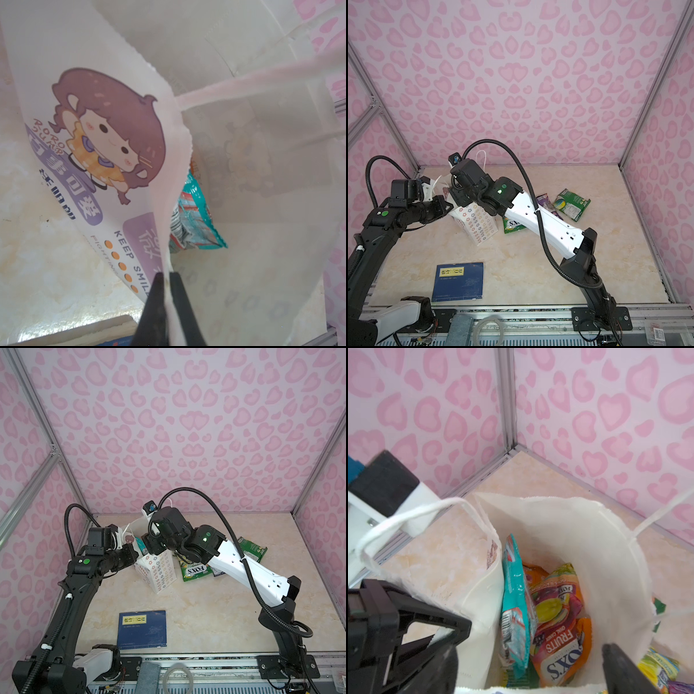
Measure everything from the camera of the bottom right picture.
Question: Is my end effector aligned on the teal packet at (516, 607) inside 2 inches?
Answer: No

Question: how far is the orange packet at (562, 640) off the gripper centerline, left or right (inches)?
Answer: right 1.9

Question: Would moving the gripper 2 inches in its pointing direction leave it still before the teal packet at (516, 607)?
Answer: Yes

Question: Depth reading at the orange packet at (562, 640) (inches)?
Answer: 11.7

